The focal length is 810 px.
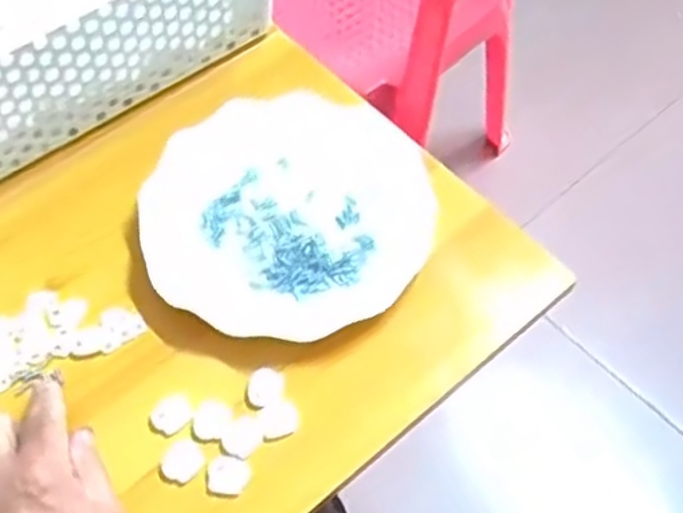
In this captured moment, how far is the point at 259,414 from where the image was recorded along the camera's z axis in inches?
18.18

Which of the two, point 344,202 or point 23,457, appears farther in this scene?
point 344,202

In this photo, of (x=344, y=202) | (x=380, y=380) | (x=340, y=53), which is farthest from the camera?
(x=340, y=53)

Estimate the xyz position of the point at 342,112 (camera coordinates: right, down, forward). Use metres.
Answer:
(0.001, -0.101, 0.565)

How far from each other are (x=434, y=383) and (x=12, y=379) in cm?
28.7

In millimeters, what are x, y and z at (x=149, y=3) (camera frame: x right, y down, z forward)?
(-124, -163, 516)

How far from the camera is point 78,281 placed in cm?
50.7

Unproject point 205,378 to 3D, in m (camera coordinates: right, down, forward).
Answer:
(-0.081, 0.073, 0.482)

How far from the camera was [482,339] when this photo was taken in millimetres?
570

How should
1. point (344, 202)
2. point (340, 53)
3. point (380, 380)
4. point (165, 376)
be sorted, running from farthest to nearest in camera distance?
point (340, 53)
point (380, 380)
point (344, 202)
point (165, 376)

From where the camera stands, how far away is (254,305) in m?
0.494

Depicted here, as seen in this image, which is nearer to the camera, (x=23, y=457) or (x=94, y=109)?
(x=23, y=457)

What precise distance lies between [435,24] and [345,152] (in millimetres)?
248

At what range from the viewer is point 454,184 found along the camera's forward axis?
1.827 ft

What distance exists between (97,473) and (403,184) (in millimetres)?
260

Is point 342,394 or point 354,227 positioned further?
point 342,394

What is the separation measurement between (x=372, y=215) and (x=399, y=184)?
27 mm

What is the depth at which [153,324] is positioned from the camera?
0.497 metres

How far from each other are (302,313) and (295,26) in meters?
0.539

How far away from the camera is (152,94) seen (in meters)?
0.584

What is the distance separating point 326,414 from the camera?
61.3 cm

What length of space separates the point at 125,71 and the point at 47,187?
0.098m

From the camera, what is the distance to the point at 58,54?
1.633 ft
